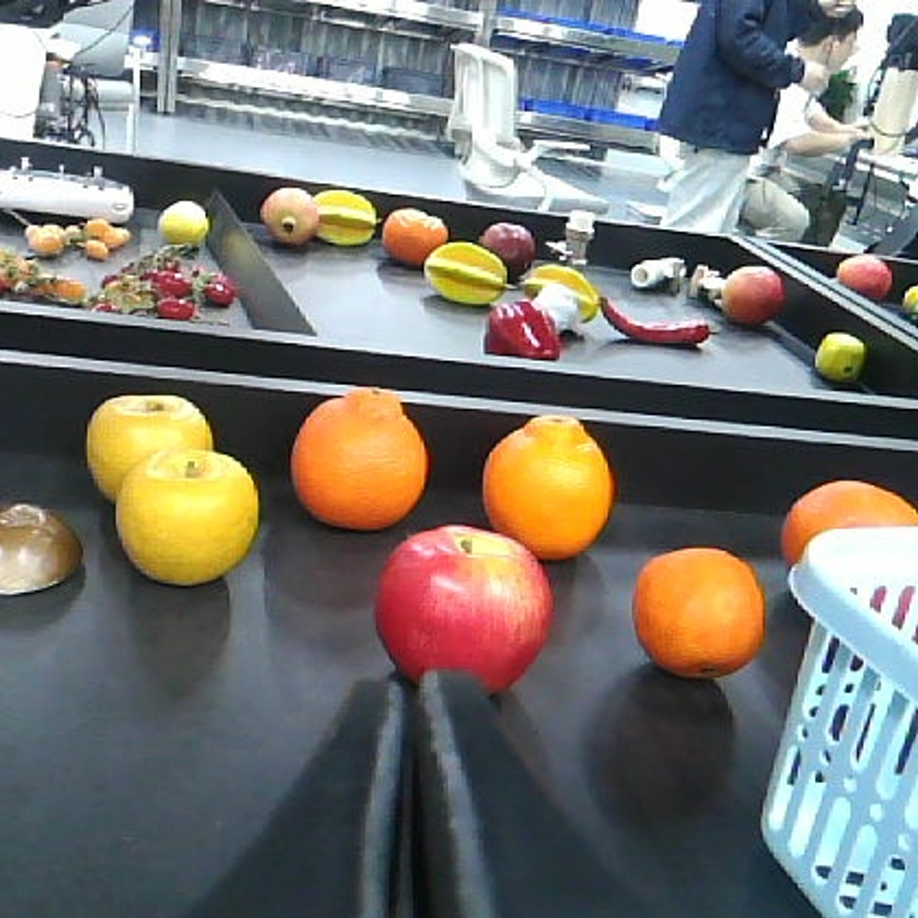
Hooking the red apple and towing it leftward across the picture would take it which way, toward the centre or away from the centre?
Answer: Toward the centre
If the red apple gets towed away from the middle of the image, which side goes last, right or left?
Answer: Left
